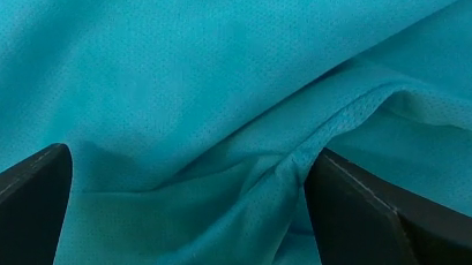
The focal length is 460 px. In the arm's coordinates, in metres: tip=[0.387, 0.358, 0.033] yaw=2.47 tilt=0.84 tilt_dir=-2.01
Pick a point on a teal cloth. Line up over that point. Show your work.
Teal cloth: pixel (197, 37)
Spot straight below the gripper: (177, 147)
Error right in the image ≈ 0.005 m
Error up in the image ≈ 0.036 m
Image right, in the arm's axes = (cos(yaw), sin(yaw)) = (cos(2.47), sin(2.47)) = (-0.783, 0.622)
Image up, in the arm's axes = (-sin(yaw), cos(yaw)) = (-0.622, -0.783)
Move = error right × image right + error up × image up = 0.005 × (-0.783, 0.622) + 0.036 × (-0.622, -0.783) = (-0.026, -0.025) m
Target = tip + move = (0.387, 0.358) + (-0.026, -0.025) = (0.361, 0.333) m
Distance to move = √((-0.026)² + (-0.025)²) = 0.036 m
Lined up to begin with (within 0.02 m)? 0.036 ≥ 0.02, so no
